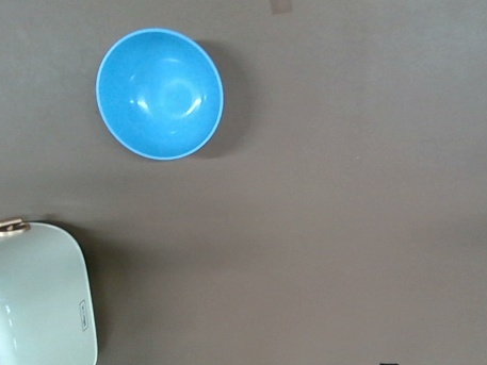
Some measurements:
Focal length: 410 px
Looking at the blue bowl seen at [159, 84], how wide is it? (in m)
Answer: 0.136
From this vantage point, how far off is the blue bowl seen at [159, 84]? (in m)
Answer: 0.484
The toaster seen at [17, 314] — depth? (in m)
Answer: 0.412
